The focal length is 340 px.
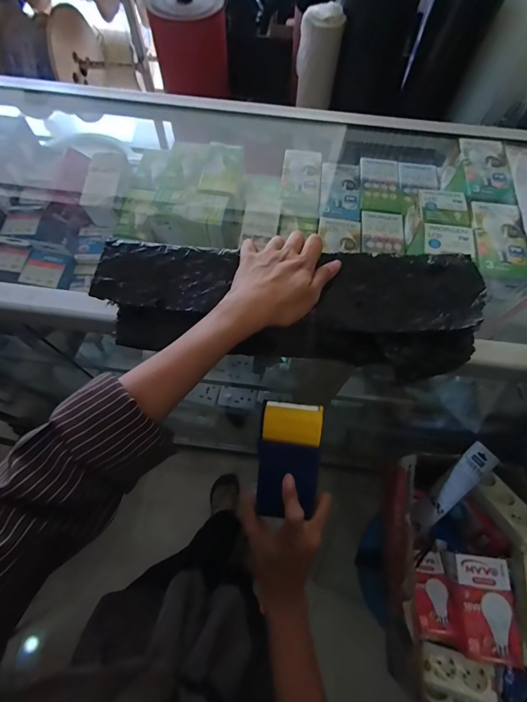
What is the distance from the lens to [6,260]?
0.543m

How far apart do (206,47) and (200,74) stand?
9.3 cm

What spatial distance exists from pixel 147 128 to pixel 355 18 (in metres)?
0.917

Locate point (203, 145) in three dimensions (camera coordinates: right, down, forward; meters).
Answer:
(-0.103, -0.351, 0.585)

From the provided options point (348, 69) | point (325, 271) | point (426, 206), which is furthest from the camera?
point (348, 69)

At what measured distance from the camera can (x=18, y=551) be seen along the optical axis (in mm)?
202

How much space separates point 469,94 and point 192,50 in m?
0.940

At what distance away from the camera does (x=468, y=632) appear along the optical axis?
0.573 meters

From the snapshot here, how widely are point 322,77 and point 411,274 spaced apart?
1.097m

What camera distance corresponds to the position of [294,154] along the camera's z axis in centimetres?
57.9

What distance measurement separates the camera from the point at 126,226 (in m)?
0.545

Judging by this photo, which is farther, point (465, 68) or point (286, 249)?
point (465, 68)

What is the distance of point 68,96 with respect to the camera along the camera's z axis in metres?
0.579

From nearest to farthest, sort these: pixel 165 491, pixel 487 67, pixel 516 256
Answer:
pixel 516 256, pixel 487 67, pixel 165 491

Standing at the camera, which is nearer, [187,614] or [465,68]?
[187,614]

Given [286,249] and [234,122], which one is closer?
[286,249]

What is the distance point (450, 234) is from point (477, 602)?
1.999ft

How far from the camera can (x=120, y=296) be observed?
32.8 centimetres

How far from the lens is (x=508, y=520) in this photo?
2.088 ft

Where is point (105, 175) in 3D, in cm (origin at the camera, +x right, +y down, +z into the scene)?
(-25.2, -27.9, 54.5)

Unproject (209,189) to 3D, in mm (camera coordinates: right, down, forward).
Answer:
(-87, -259, 549)

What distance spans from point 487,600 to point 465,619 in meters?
0.050

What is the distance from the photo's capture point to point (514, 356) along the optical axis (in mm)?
358
